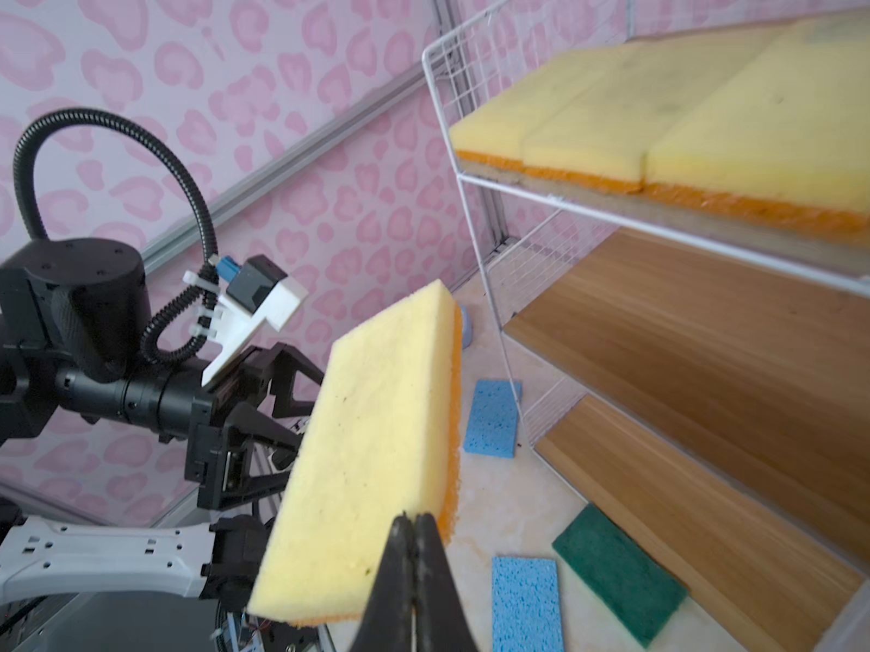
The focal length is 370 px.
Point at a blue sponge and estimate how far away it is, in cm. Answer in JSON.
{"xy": [528, 621], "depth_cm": 40.5}
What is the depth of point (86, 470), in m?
0.645
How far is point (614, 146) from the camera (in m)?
0.168
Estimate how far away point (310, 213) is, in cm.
68.8
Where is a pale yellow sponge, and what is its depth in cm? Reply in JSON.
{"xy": [376, 467], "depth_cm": 11.4}
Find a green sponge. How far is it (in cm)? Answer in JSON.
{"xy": [640, 591], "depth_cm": 38.1}
